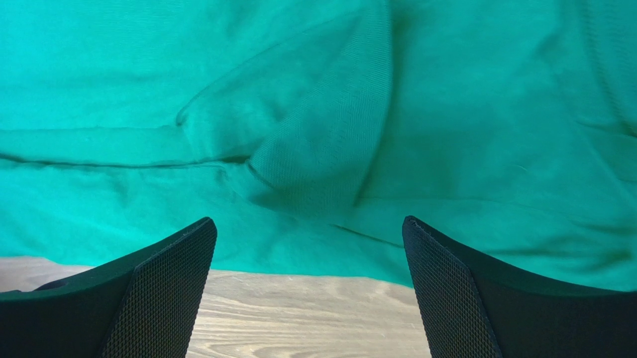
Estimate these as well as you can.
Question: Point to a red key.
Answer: I can't answer that: there isn't a red key in the photo.

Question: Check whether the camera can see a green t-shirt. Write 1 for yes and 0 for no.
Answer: 1

